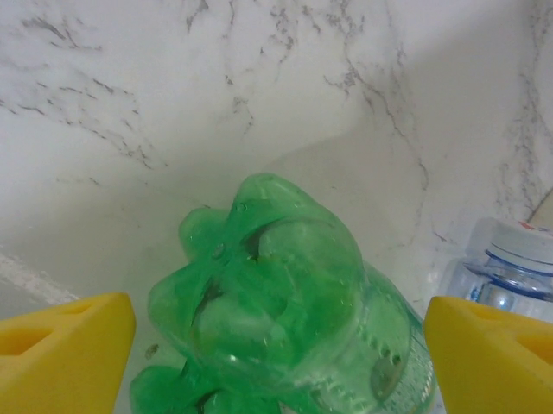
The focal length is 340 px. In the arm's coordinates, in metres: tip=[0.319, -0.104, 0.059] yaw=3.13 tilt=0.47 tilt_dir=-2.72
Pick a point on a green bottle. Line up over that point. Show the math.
Green bottle: pixel (276, 293)
Going straight down, the gripper lands at: (278, 310)
Gap right in the picture ~ -0.004 m
Gap up in the picture ~ 0.010 m
Picture right, in the arm's axes = (cos(yaw), sin(yaw)) = (cos(3.13), sin(3.13)) = (-1.000, 0.012)
Picture up, in the arm's axes = (-sin(yaw), cos(yaw)) = (-0.012, -1.000)
Move = gap right * picture right + gap up * picture up = -0.004 * (-1.000, 0.012) + 0.010 * (-0.012, -1.000) = (0.004, -0.010) m
Goal = tip + move = (0.319, -0.104) + (0.004, -0.010) = (0.323, -0.114) m
Length of the move = sqrt(0.004**2 + (-0.010)**2) = 0.011 m
Lined up to begin with (within 0.02 m)? 0.011 < 0.02, so yes
